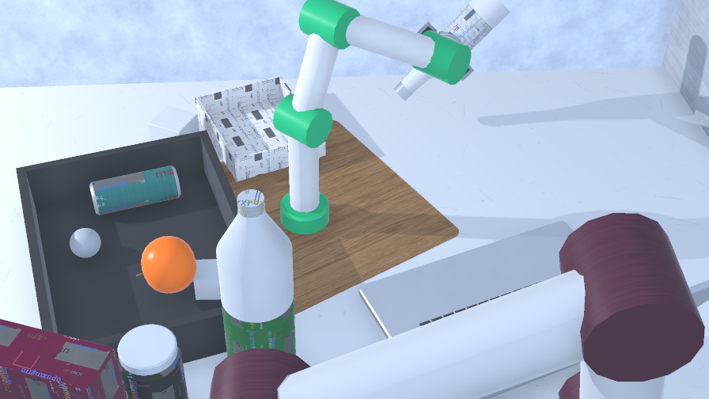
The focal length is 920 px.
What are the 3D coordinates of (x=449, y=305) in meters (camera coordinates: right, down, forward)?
(0.135, 0.150, 1.306)

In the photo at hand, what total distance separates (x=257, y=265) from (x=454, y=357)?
0.323m

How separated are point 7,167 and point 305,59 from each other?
1.935 feet

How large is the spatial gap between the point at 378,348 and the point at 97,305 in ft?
2.061

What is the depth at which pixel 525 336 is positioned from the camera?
0.773m

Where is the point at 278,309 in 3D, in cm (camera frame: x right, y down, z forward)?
(-8.9, 12.9, 108.5)

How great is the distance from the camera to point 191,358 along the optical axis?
1.232m

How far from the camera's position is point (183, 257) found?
125.3 cm

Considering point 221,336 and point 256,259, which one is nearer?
point 256,259

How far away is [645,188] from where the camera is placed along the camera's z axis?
1.530 meters

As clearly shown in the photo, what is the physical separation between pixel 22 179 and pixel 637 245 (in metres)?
0.970

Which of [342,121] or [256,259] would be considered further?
[342,121]

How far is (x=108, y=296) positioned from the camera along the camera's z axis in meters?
1.318

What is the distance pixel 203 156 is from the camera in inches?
59.32

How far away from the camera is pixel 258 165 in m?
1.521

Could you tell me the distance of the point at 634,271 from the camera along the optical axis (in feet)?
2.481

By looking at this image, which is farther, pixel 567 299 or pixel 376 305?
pixel 376 305

